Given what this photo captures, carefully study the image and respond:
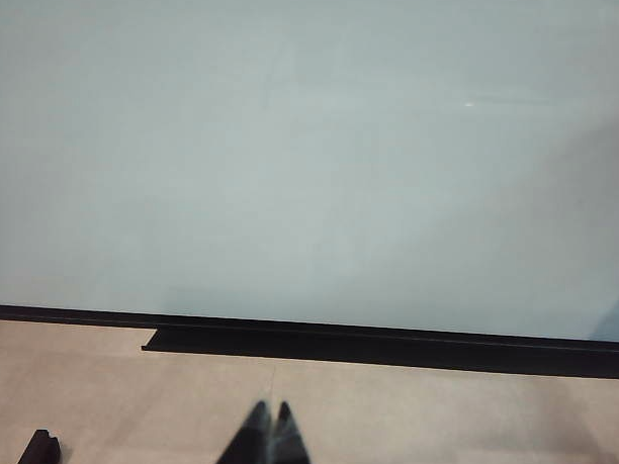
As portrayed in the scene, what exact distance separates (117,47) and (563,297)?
24.83 inches

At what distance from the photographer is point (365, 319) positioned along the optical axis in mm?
651

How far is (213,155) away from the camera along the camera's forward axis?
55.4cm

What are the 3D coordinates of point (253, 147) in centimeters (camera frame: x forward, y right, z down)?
(54.6, -6.7, -10.1)

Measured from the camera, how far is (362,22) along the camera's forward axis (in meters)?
0.479

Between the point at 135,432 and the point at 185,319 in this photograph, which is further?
the point at 185,319

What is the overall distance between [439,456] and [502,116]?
1.221ft

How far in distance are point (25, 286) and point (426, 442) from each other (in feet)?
1.884

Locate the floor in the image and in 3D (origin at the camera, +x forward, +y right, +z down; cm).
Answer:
[437, 418], at (51.8, 14.5, 21.1)

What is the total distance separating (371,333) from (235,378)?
0.196m

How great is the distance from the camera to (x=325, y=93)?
513mm

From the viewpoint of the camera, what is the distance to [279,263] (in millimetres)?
617

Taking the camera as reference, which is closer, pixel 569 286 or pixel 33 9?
pixel 33 9

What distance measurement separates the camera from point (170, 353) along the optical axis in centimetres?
59.5

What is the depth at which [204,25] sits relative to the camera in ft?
1.613

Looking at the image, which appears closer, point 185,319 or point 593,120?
point 593,120

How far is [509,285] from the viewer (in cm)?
61.1

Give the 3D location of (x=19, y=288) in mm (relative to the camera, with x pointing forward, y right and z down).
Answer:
(662, -413, 81)
